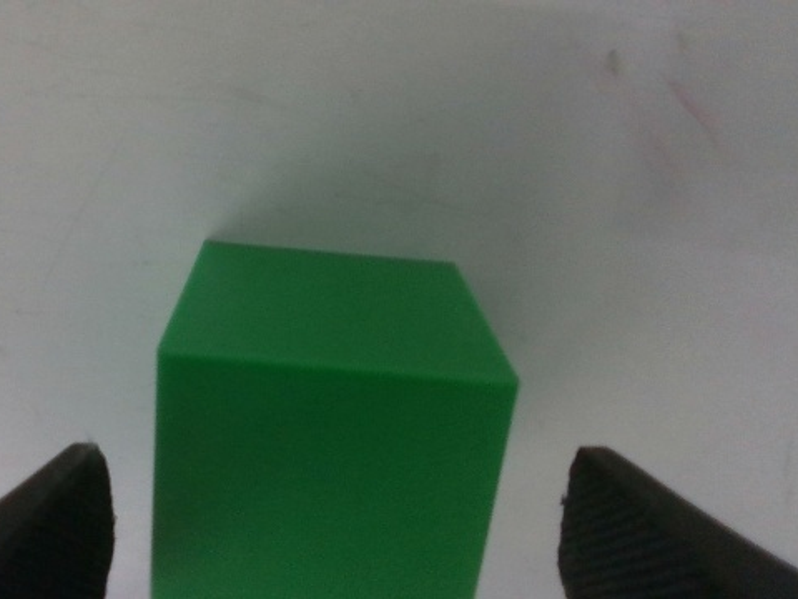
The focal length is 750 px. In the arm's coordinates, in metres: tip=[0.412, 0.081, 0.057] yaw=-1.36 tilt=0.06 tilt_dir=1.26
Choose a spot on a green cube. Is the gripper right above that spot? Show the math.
Green cube: at (336, 376)
Going straight down, the gripper lands at: (340, 498)
Offset right in the picture: about -0.001 m
Offset up in the picture: about 0.022 m
Picture right, in the arm's axes = (cos(yaw), sin(yaw)) = (cos(-1.36), sin(-1.36)) = (0.209, -0.978)
Picture up, in the arm's axes = (-sin(yaw), cos(yaw)) = (0.978, 0.209)
Move = offset right * picture right + offset up * picture up = -0.001 * (0.209, -0.978) + 0.022 * (0.978, 0.209) = (0.021, 0.006) m
New position = tip + move = (0.412, 0.081) + (0.021, 0.006) = (0.433, 0.087) m
Distance to move = sqrt(0.021^2 + 0.006^2) = 0.022 m
Lined up (within 0.02 m)? 0.022 >= 0.02, so no
